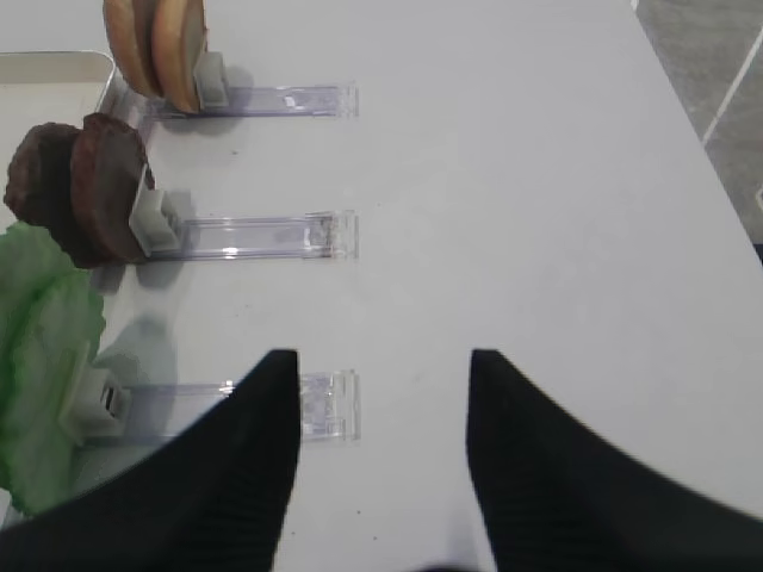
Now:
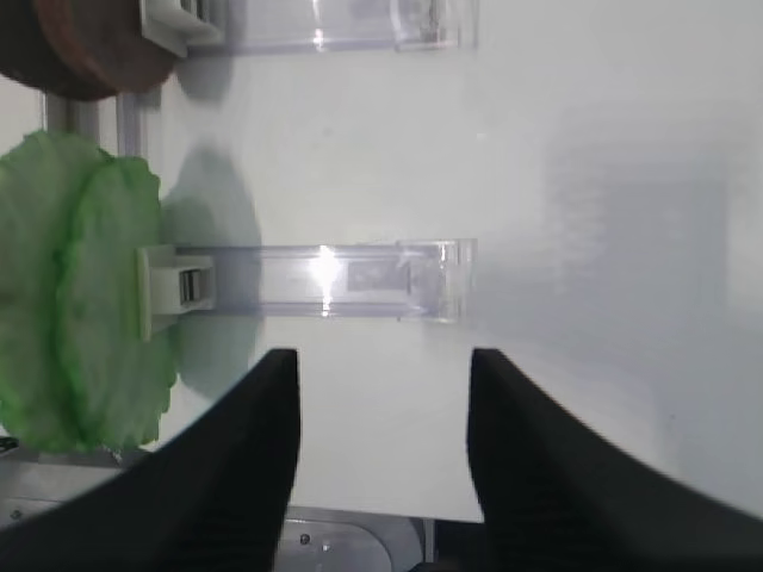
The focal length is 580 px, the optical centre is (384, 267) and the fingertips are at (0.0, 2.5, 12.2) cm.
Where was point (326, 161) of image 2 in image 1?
[243, 325]
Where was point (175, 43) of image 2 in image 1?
[145, 243]
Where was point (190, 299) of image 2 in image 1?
[106, 409]
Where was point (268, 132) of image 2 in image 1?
[201, 308]
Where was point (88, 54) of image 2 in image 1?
[96, 205]
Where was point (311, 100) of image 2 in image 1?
[238, 287]
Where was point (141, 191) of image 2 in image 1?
[94, 308]
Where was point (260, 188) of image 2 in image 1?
[185, 345]
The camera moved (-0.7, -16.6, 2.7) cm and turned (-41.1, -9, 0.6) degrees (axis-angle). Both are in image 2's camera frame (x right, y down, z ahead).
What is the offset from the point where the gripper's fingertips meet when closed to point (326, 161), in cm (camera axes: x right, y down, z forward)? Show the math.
Same point in image 1: (243, 325)
Lens distortion: small
Corrected for the turn = (243, 325) rotated by (41.1, 9, -0.6) degrees = (319, -139)
Disparity in y = -139 − 161 = -300 px
Pixels from centre = -139 − 267 = -406 px
Depth = (focal length × move down − pixels from centre × move ahead) ÷ disparity = (580 × (-16.6) − (-406) × 2.7) ÷ (-300) = (-9628 − (-1096.2)) ÷ (-300) = -8531.8 ÷ (-300) = 28.4 cm
Right of the camera = (x − centre x) × depth ÷ focal length = (326 − 384) × 28.4 ÷ 580 = -2.8 cm
Down from the camera = (y − centre y) × depth ÷ focal length = (161 − 267) × 28.4 ÷ 580 = -5.2 cm
Offset = (right, down, depth) − fingertips = (-2.8, -5.2, 28.4) − (0.0, 2.5, 12.2) = (-2.8, -7.7, 16.2) cm
Between the fingers? no
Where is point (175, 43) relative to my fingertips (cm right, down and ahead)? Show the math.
Same point in image 1: (145, 243)
Lens distortion: small
Corrected for the turn = (145, 243) rotated by (41.1, 9, -0.6) degrees = (182, -260)
Disparity in y = -260 − 43 = -303 px
Pixels from centre = -260 − 267 = -527 px
Depth = (focal length × move down − pixels from centre × move ahead) ÷ disparity = (580 × (-16.6) − (-527) × 2.7) ÷ (-303) = (-9628 − (-1422.9)) ÷ (-303) = -8205.1 ÷ (-303) = 27.1 cm
Right of the camera = (x − centre x) × depth ÷ focal length = (175 − 384) × 27.1 ÷ 580 = -9.8 cm
Down from the camera = (y − centre y) × depth ÷ focal length = (43 − 267) × 27.1 ÷ 580 = -10.5 cm
Offset = (right, down, depth) − fingertips = (-9.8, -10.5, 27.1) − (0.0, 2.5, 12.2) = (-9.8, -13.0, 14.9) cm
Between the fingers? no
